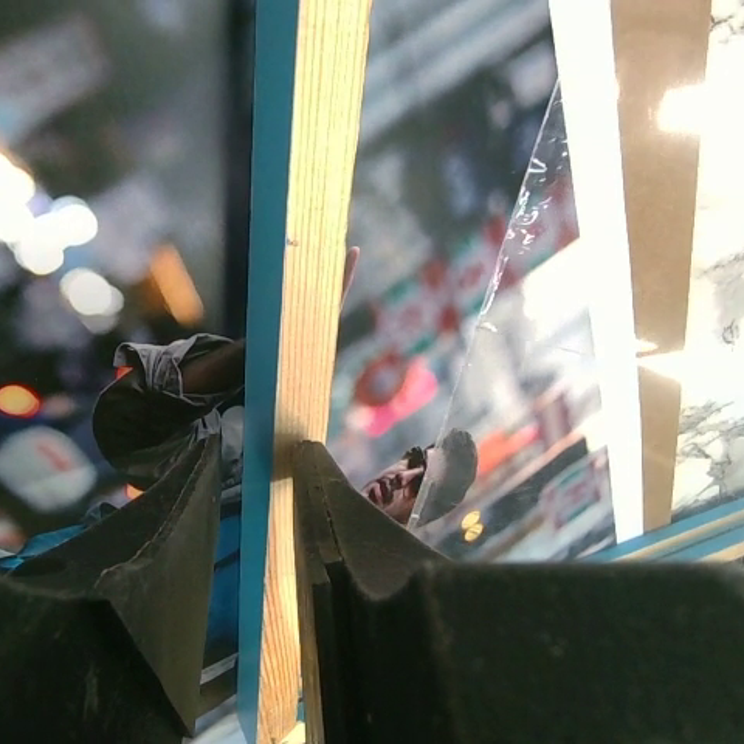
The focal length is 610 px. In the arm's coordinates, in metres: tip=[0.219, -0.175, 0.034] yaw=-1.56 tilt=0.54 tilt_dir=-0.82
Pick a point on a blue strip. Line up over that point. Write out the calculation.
Blue strip: pixel (273, 24)
Spot straight below the gripper: (234, 417)
Gap right in the picture: about 0.011 m
Gap up in the picture: about 0.092 m
Picture right, in the arm's axes = (cos(yaw), sin(yaw)) = (cos(-1.56), sin(-1.56)) = (0.011, -1.000)
Picture up, in the arm's axes = (-sin(yaw), cos(yaw)) = (1.000, 0.011)
Move = gap right * picture right + gap up * picture up = 0.011 * (0.011, -1.000) + 0.092 * (1.000, 0.011) = (0.092, -0.010) m
Target = tip + move = (0.219, -0.175) + (0.092, -0.010) = (0.311, -0.185) m
Length of the move = sqrt(0.092^2 + (-0.010)^2) = 0.093 m
Lined up already (within 0.02 m)? 0.093 >= 0.02, so no
